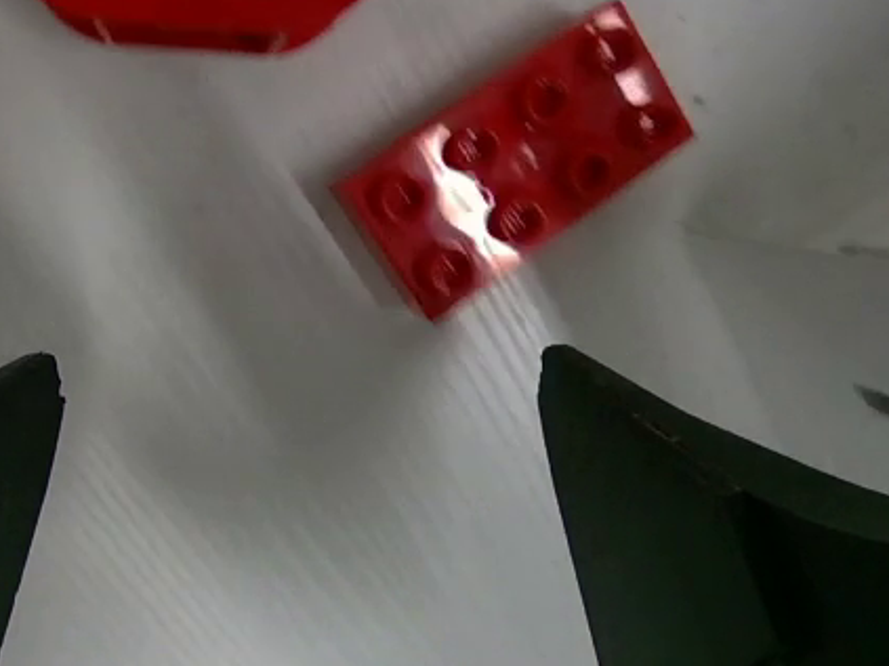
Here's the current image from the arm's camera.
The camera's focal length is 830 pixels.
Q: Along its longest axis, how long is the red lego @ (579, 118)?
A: Best guess, 6.3 cm.
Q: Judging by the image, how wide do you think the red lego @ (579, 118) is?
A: 3.1 cm
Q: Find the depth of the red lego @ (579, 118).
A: I'd estimate 15.4 cm.
